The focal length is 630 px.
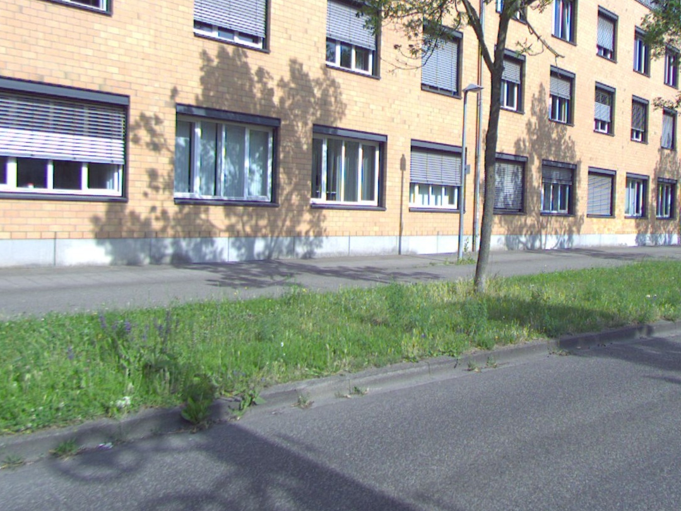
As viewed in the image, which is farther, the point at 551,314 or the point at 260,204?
the point at 260,204

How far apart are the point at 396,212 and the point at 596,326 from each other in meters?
10.3

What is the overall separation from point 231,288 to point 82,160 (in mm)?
5631

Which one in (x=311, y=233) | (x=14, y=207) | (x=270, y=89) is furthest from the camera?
(x=311, y=233)

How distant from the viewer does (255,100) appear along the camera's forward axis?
14585mm

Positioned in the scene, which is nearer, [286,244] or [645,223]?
[286,244]

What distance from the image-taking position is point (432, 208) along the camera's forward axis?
1901 centimetres

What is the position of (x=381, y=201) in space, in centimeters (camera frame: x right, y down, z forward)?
(119, -151, 1793)

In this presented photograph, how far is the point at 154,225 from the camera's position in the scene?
1322 cm

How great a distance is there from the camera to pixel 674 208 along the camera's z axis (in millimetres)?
32944

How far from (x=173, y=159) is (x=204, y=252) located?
211cm

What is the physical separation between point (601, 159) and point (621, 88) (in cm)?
346

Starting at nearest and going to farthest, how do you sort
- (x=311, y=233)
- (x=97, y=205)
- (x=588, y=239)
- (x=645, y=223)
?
(x=97, y=205) < (x=311, y=233) < (x=588, y=239) < (x=645, y=223)

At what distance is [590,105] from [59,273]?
22.0m

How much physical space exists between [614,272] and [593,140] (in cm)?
1355

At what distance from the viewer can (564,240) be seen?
971 inches

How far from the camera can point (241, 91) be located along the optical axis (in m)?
14.3

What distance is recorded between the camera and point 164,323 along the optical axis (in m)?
6.76

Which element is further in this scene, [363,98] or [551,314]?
[363,98]

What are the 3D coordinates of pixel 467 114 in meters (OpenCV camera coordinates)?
(3.37, -3.60, 16.36)

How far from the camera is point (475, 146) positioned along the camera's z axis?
2038 centimetres

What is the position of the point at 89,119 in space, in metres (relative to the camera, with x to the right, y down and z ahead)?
(-5.67, -2.97, 14.25)

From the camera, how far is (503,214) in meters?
21.7
